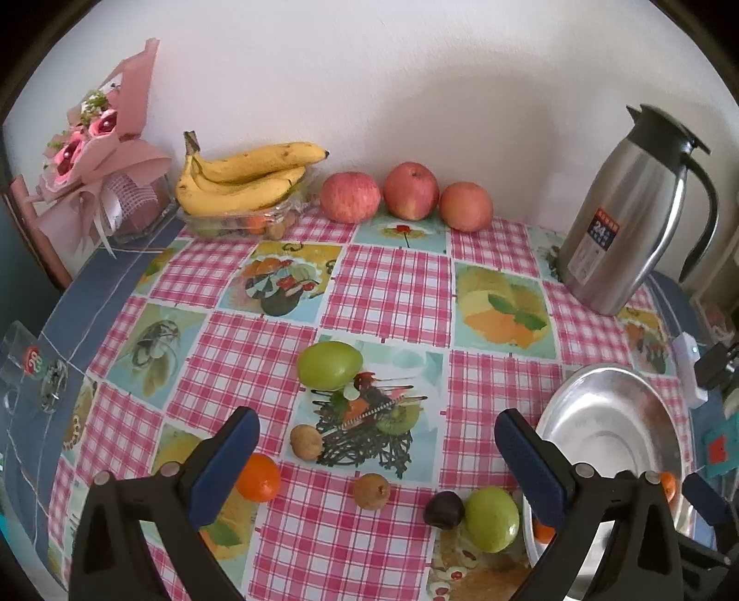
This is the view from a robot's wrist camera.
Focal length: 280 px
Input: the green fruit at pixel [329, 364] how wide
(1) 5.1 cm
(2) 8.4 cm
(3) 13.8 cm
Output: (1)
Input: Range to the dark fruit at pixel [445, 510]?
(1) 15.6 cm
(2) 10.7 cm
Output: (1)
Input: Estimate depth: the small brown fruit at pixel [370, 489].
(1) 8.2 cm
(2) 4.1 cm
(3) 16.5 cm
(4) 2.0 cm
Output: (3)
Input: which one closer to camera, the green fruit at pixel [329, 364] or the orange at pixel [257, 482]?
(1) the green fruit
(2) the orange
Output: (2)
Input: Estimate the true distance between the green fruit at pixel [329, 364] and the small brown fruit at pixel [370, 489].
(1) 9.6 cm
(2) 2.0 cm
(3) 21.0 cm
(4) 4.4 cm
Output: (1)
